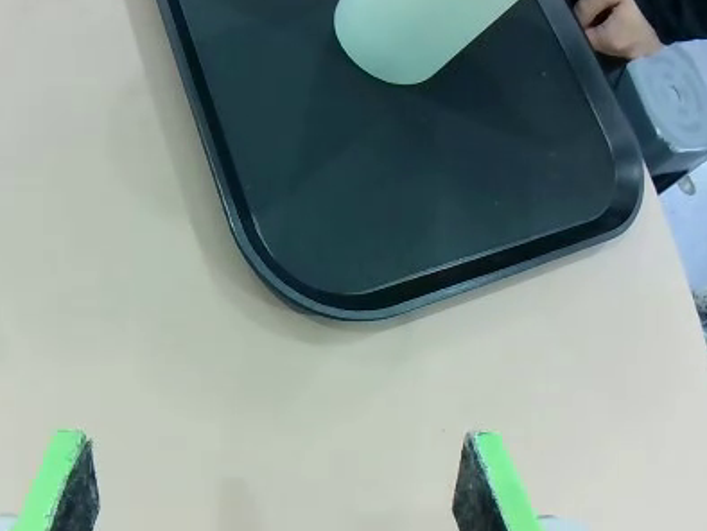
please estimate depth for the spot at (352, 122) 323mm
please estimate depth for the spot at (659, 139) 1095mm
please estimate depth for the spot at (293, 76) 318mm
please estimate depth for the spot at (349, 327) 298mm
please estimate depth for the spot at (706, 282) 1639mm
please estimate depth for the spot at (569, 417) 331mm
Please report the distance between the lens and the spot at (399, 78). 335mm
